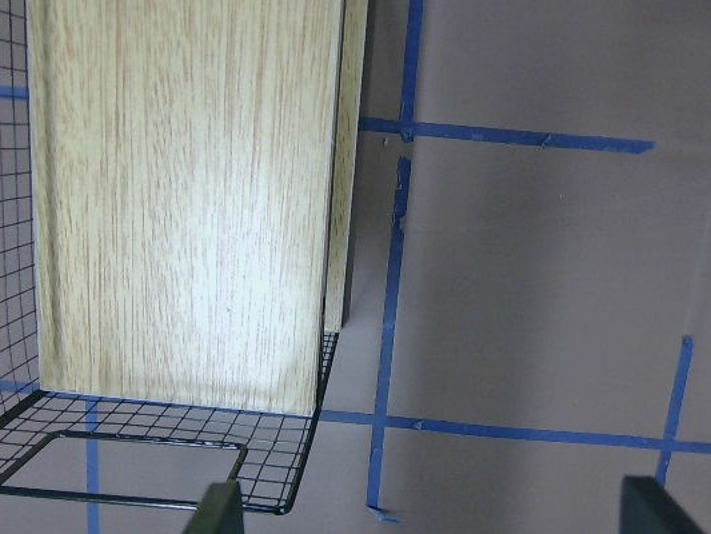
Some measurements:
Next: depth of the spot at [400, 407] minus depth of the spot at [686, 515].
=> around 38.7 centimeters
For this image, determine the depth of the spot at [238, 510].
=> around 14.4 centimeters
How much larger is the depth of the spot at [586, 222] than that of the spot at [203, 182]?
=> around 15.0 centimeters
